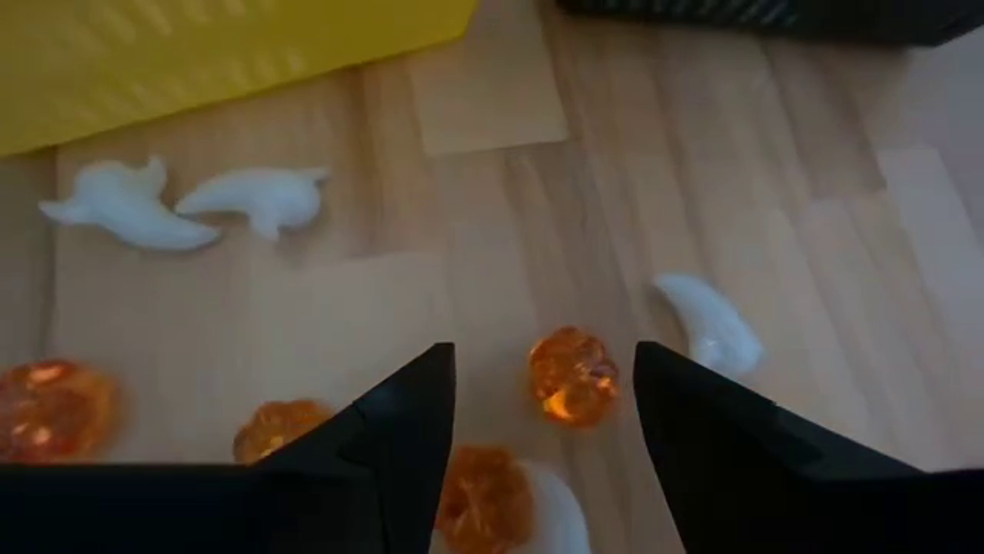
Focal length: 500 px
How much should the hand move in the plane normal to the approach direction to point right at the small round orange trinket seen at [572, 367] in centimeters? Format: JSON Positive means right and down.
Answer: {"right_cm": 0.8, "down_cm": 0.5}
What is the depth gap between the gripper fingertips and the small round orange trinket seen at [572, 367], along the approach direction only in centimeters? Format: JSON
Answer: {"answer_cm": 0.8}
